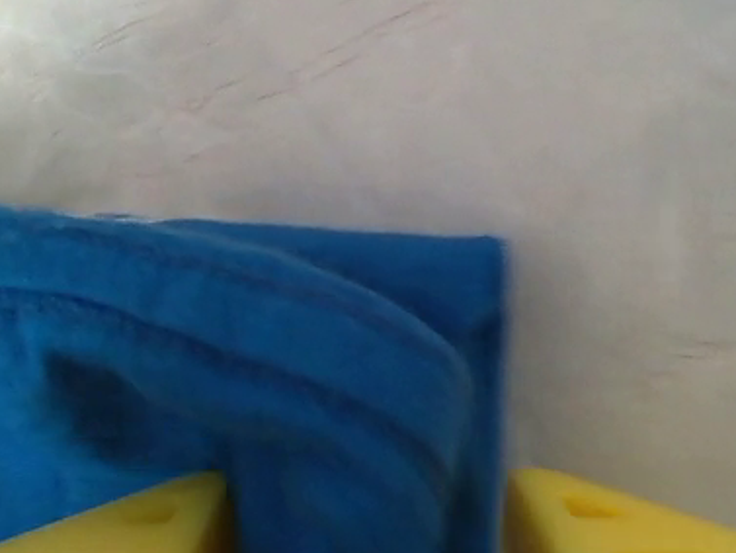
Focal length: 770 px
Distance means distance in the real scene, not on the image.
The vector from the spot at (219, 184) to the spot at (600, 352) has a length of 2.4 in.
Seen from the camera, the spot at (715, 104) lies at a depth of 3.4 in.
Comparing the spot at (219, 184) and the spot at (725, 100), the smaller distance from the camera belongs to the spot at (725, 100).
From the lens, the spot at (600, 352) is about 3.8 in away.
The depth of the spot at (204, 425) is 3.3 in.
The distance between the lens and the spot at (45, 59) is 5.1 in.
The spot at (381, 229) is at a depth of 4.2 in.
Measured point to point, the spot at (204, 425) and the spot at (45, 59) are 3.2 in apart.
